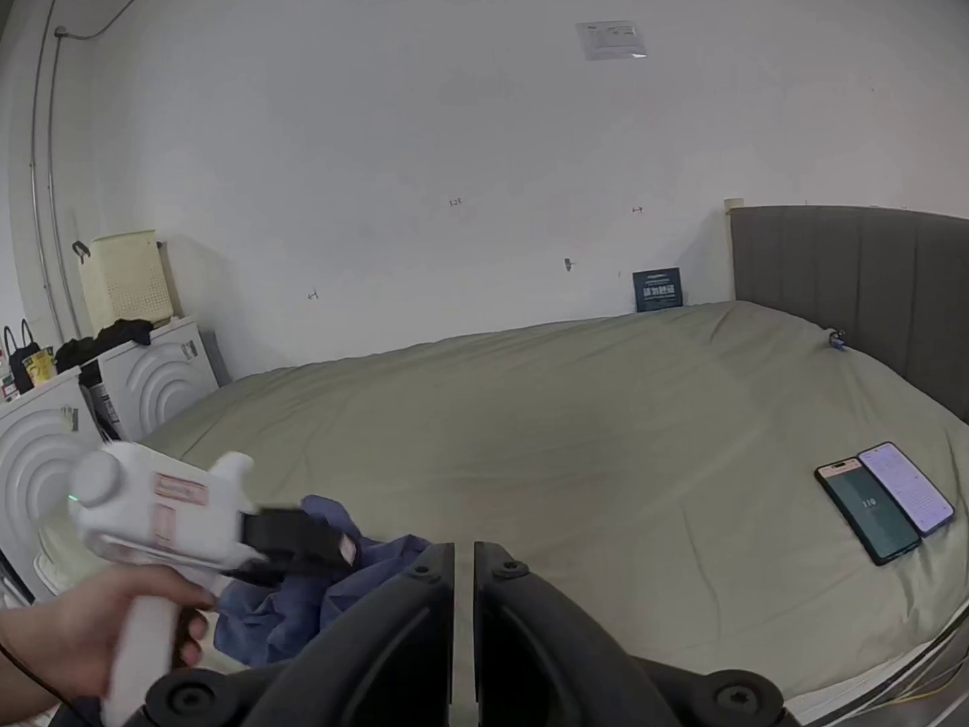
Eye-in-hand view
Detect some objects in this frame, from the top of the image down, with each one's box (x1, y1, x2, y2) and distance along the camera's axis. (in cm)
dark blue box: [633, 268, 683, 312], 118.5 cm
white washing machine: [91, 318, 218, 441], 110.8 cm

